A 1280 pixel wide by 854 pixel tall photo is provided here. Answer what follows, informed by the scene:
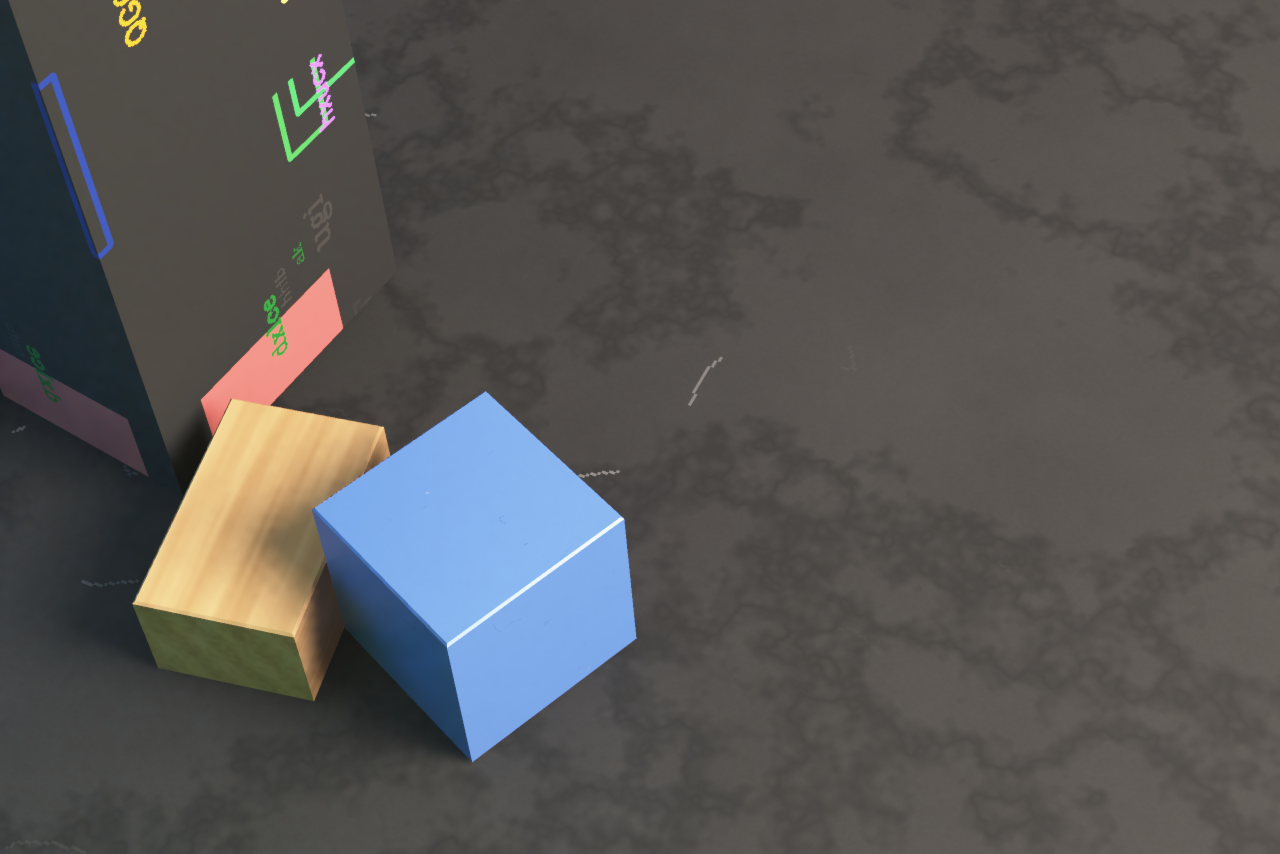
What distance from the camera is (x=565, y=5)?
58.1 cm

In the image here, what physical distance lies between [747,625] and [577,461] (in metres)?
0.055

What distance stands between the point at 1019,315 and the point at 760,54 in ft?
0.333

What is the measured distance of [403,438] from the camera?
1.637 feet

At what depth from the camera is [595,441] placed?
0.496 metres

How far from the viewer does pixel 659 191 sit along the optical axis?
21.24 inches

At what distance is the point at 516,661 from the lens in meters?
0.437

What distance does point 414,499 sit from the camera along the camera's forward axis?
1.433 ft

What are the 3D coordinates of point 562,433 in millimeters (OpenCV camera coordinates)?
(-17, 1, 497)

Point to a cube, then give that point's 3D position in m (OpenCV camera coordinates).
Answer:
(479, 573), at (-0.029, 0.027, 0.426)

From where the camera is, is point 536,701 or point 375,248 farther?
point 375,248

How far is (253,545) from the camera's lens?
0.454 meters

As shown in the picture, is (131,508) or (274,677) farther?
(131,508)

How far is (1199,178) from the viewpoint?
533 mm

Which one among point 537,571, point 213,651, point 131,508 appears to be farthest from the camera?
point 131,508

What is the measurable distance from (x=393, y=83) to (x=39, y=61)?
17.7 centimetres

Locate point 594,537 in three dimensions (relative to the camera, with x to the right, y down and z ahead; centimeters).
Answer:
(-0.8, 2.0, 42.9)

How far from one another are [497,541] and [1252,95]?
23.0 centimetres
